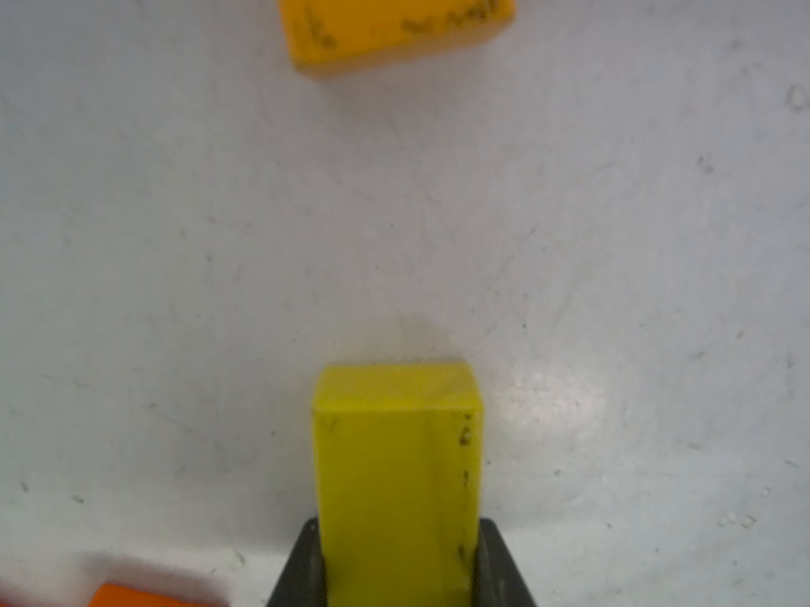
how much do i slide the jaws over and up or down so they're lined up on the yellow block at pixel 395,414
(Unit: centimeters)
right: 0.0 centimetres / up: 4.0 centimetres
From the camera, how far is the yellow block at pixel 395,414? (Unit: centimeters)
7.0 centimetres
